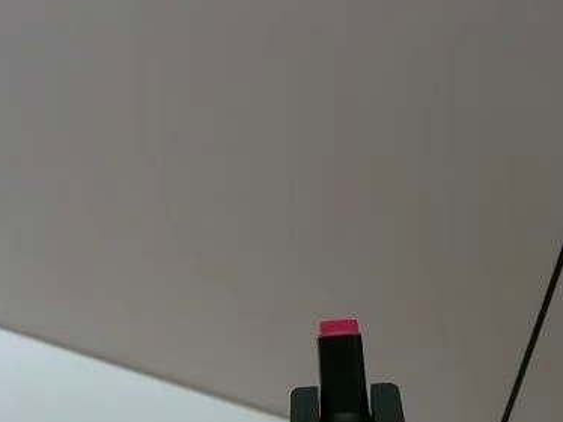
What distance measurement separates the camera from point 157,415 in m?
0.45

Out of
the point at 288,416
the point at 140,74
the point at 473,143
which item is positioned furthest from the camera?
the point at 288,416

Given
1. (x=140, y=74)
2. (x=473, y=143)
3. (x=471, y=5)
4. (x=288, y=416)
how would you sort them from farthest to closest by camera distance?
(x=288, y=416), (x=140, y=74), (x=473, y=143), (x=471, y=5)

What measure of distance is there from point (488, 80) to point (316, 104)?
0.319 feet

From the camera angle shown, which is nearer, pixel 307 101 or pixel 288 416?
pixel 307 101

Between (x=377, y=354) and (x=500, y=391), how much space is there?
85 mm

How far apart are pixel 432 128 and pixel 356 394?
20.3 centimetres

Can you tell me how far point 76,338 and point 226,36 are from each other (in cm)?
29.3

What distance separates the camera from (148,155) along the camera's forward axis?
406 mm

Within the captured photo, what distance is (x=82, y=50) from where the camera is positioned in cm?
39.0

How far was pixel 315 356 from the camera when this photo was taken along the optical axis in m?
0.42

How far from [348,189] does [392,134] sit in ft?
0.15

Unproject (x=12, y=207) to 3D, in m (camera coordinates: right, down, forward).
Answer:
(-0.204, -0.003, 0.470)

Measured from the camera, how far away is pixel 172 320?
46.0 centimetres

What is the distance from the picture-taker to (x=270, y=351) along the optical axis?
43.8 centimetres

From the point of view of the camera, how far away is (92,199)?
439 millimetres

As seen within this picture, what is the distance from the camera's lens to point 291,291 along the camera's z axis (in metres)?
0.41

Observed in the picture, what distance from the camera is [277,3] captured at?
331mm

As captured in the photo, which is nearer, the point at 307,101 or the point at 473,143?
the point at 473,143

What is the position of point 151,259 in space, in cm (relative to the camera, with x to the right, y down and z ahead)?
(-9.5, 3.6, 44.3)

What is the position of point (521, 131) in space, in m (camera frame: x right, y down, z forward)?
(0.129, -0.042, 0.309)

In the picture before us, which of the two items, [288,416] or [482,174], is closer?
[482,174]

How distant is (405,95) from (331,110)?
0.04 metres
